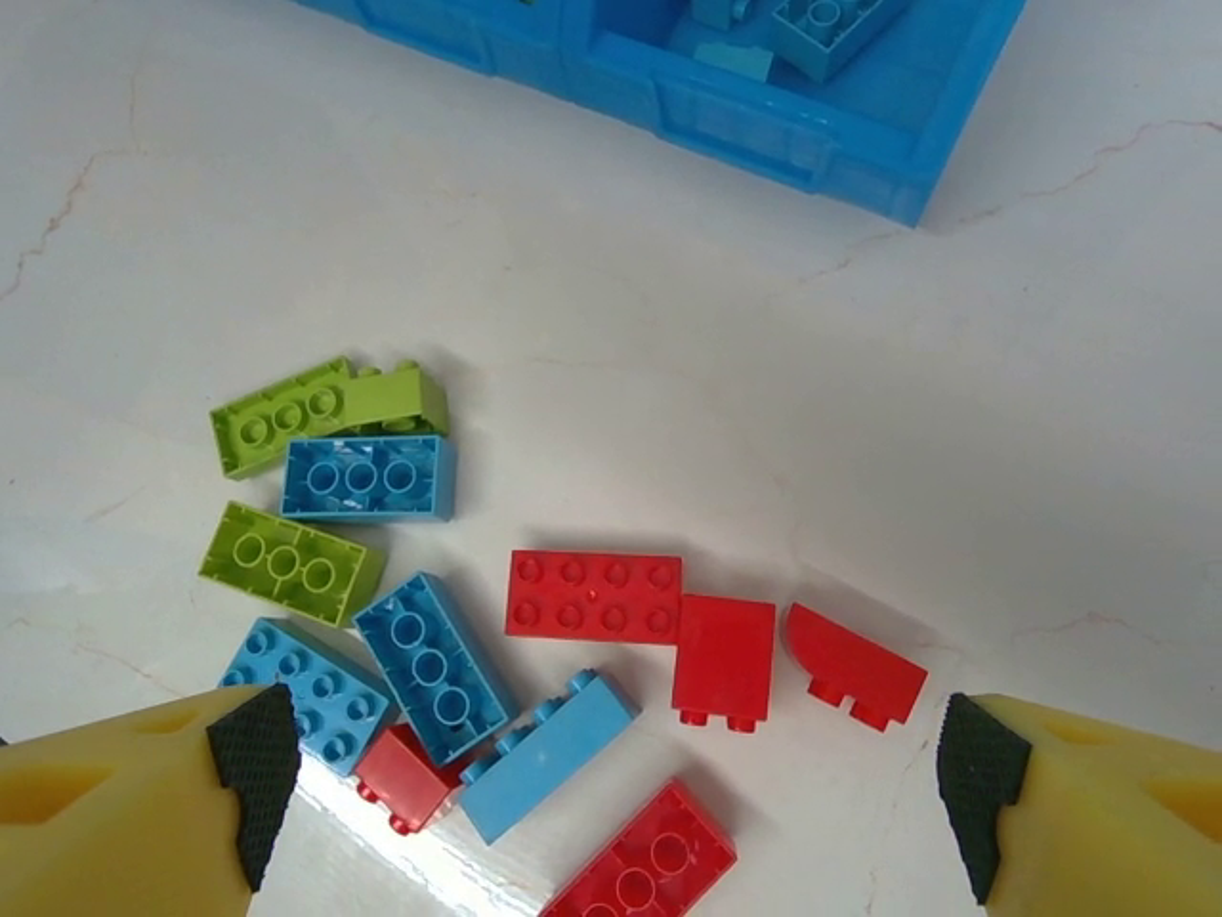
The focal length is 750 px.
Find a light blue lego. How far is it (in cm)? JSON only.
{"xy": [545, 753], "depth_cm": 24.9}
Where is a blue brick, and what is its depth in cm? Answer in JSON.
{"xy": [816, 37], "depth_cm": 31.5}
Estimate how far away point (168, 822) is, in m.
0.070
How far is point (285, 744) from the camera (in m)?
0.093
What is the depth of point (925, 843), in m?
0.255
